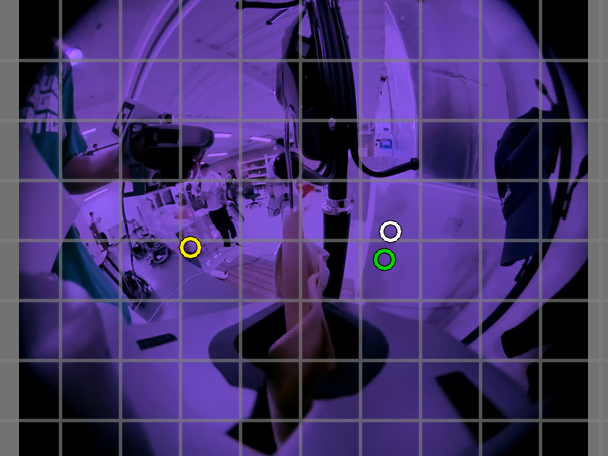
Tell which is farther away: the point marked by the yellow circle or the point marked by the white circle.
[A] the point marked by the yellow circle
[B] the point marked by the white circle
[A]
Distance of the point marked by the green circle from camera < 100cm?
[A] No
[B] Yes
[B]
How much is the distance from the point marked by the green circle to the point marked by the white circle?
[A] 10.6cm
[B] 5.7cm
[A]
